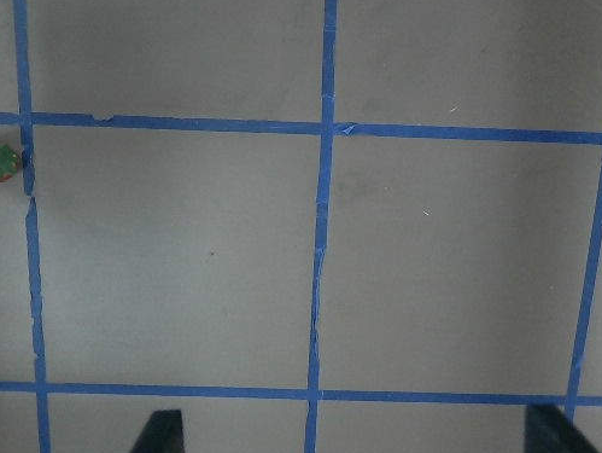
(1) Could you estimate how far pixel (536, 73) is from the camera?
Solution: about 44.6 centimetres
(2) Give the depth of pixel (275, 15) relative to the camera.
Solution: about 43.5 centimetres
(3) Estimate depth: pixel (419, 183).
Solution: about 46.5 centimetres
